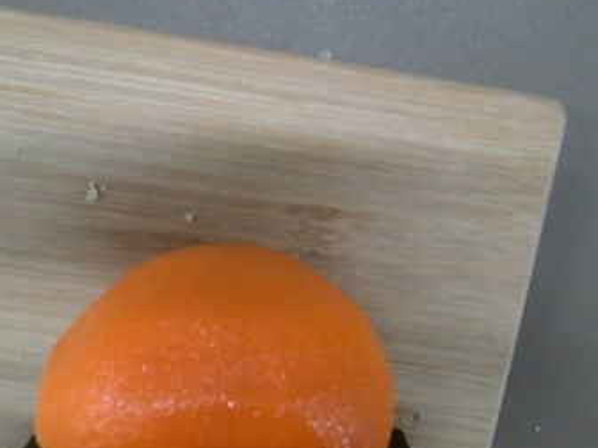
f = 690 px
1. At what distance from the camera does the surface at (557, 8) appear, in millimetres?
around 177 millimetres
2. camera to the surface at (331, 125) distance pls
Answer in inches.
around 6.5 inches
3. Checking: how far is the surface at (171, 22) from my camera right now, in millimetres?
around 170 millimetres
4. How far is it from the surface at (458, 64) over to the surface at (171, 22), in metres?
around 0.074 metres
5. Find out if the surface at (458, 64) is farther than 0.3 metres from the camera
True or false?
false
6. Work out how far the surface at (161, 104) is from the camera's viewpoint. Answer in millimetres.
around 162 millimetres
